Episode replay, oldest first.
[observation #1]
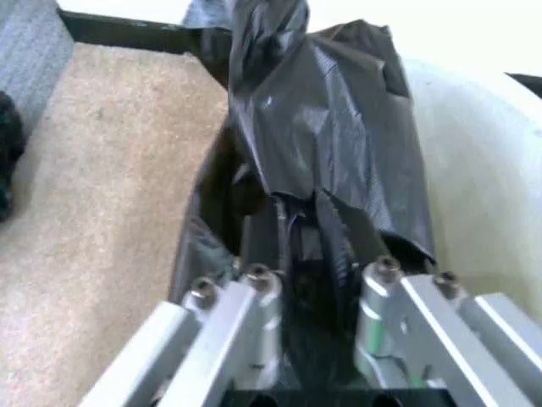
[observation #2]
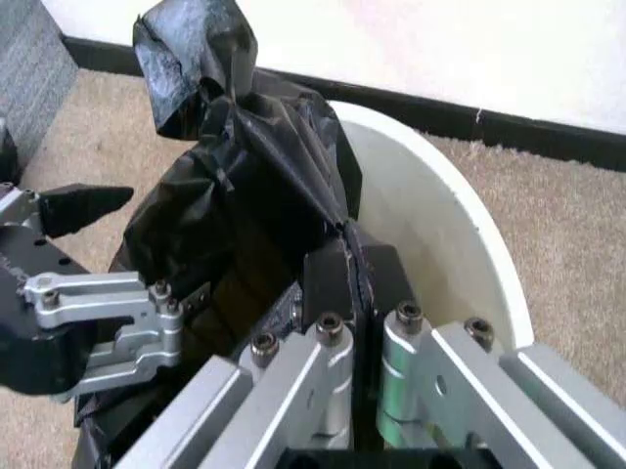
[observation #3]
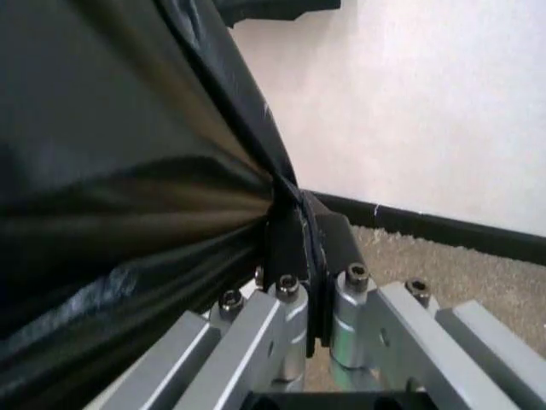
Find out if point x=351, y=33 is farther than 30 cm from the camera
yes
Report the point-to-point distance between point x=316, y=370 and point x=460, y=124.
33.9 cm
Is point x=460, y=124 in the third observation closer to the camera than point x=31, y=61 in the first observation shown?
yes
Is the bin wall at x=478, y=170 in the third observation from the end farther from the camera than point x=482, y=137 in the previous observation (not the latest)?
no
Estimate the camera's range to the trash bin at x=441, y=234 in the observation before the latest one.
23.4 cm
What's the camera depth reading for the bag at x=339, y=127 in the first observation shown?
15.1 cm
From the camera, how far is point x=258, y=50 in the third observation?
43.0 cm
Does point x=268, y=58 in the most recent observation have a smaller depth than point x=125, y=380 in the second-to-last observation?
no
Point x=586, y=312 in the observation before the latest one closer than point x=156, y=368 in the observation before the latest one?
no
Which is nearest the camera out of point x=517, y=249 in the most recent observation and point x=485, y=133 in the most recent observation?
point x=485, y=133 in the most recent observation
